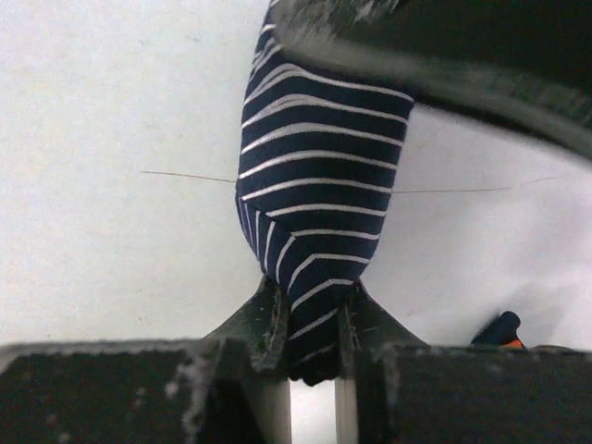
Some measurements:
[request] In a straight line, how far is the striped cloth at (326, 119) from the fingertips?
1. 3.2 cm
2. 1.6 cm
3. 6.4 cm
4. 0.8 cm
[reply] 3
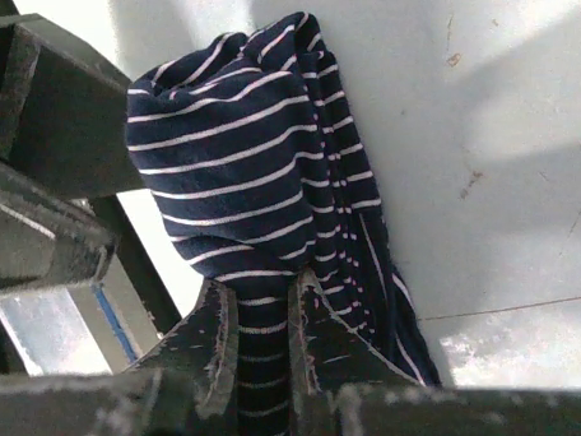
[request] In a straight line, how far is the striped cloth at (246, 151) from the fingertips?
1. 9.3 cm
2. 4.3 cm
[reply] 2
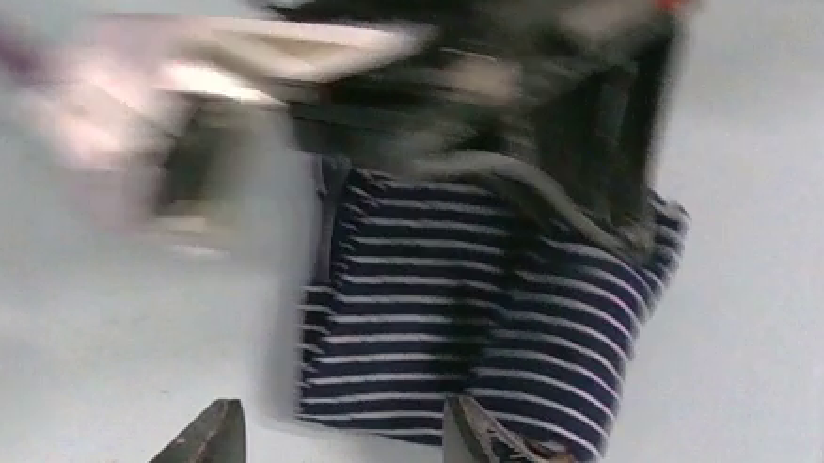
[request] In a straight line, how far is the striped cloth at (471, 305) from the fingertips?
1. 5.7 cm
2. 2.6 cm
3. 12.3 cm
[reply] 3
